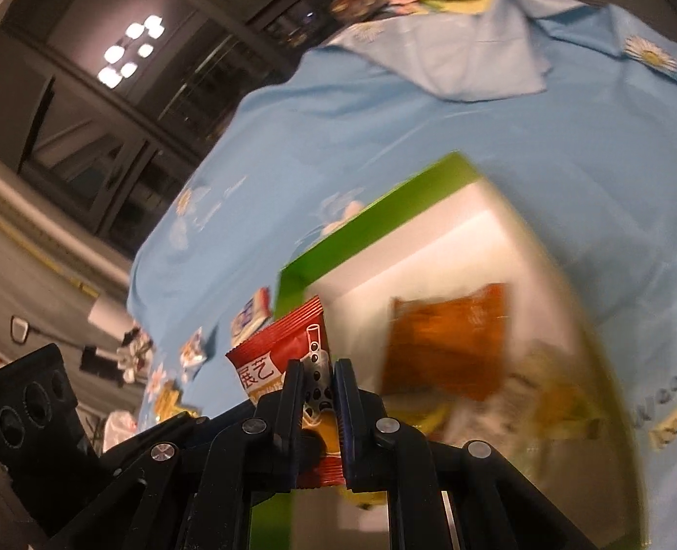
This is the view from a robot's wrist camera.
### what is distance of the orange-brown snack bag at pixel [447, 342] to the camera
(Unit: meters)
About 0.168 m

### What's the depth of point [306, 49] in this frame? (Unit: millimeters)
About 942 mm

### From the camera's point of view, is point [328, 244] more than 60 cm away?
No

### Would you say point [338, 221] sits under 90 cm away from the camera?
Yes

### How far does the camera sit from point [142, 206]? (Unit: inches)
About 47.7 in

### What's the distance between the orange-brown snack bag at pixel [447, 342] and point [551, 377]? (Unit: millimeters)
About 68 mm

